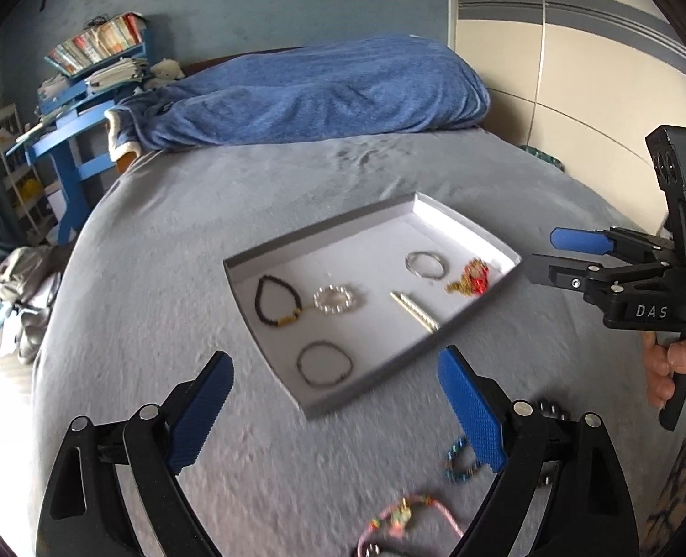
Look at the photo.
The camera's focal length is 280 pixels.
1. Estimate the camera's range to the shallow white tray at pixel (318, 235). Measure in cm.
34.1
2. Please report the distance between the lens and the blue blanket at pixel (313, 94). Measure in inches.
30.2
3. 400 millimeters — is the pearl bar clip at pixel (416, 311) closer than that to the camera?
Yes.
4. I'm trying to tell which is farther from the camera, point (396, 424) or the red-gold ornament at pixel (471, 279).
red-gold ornament at pixel (471, 279)
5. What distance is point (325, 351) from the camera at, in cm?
24.3
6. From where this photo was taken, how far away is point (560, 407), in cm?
18.0
